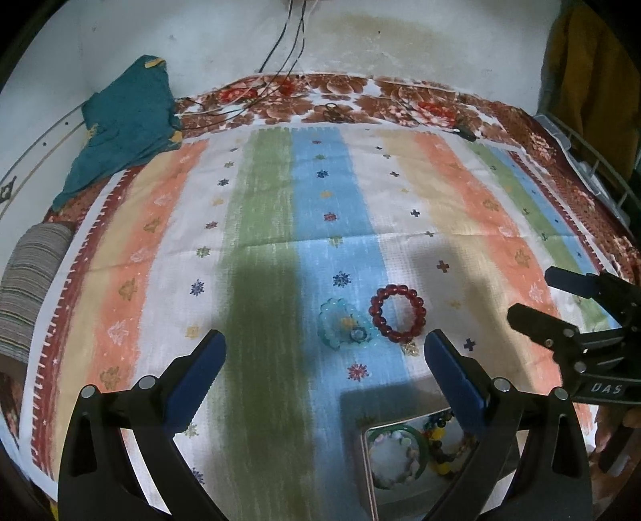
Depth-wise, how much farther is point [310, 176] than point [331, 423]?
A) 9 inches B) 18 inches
A) 9 inches
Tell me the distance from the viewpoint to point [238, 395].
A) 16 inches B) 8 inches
B) 8 inches
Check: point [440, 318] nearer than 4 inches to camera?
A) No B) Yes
A) No
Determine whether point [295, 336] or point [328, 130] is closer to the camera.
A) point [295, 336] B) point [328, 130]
A) point [295, 336]
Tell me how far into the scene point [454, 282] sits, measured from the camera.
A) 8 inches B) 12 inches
B) 12 inches
